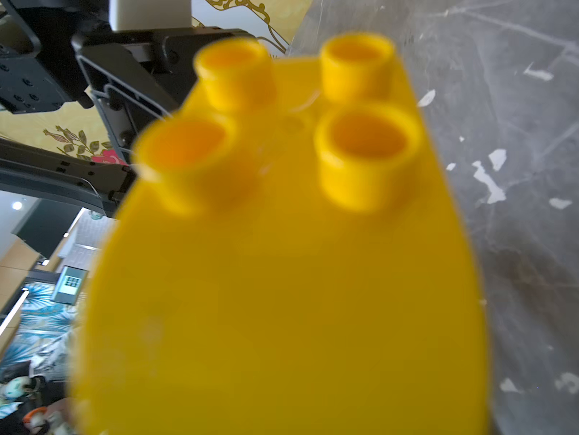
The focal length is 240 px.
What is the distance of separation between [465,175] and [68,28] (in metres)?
0.288

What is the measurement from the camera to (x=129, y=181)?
36.9 cm

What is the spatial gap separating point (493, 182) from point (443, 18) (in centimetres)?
13.6

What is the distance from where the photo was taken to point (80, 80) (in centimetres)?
23.1

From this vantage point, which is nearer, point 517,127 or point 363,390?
point 363,390

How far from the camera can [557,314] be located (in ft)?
0.237

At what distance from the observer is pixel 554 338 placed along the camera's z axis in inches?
2.80

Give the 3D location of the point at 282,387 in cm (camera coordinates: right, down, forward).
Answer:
(-0.1, 2.7, 4.2)

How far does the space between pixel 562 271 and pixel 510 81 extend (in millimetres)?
93

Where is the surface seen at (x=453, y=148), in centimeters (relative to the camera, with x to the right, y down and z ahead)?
(9.3, -3.6, 12.9)

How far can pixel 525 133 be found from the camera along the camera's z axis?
0.101 m

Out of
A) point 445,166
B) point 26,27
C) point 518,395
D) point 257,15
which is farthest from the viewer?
point 257,15

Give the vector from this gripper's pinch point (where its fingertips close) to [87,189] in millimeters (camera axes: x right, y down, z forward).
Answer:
(-283, -86, 272)

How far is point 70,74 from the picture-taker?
8.91 inches

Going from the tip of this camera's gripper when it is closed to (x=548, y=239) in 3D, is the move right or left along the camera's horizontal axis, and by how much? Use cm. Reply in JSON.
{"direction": "right", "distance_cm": 8.4}

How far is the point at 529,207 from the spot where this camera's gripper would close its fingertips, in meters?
0.101

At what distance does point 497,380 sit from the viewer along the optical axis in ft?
0.261

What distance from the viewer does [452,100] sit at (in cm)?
13.9

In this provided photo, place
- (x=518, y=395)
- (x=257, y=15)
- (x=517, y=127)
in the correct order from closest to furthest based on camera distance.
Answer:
(x=518, y=395)
(x=517, y=127)
(x=257, y=15)

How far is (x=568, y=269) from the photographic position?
2.88 inches

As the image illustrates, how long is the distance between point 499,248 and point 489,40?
0.391 ft

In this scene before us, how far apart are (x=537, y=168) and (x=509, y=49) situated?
0.071 m

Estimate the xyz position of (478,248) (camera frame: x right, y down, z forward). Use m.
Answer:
(0.083, 0.012, 0.098)

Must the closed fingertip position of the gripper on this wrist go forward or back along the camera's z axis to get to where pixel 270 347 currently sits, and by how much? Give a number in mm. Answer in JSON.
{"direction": "back", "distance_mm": 50}

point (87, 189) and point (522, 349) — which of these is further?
point (87, 189)

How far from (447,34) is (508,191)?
0.407ft

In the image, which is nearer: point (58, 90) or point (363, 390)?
point (363, 390)
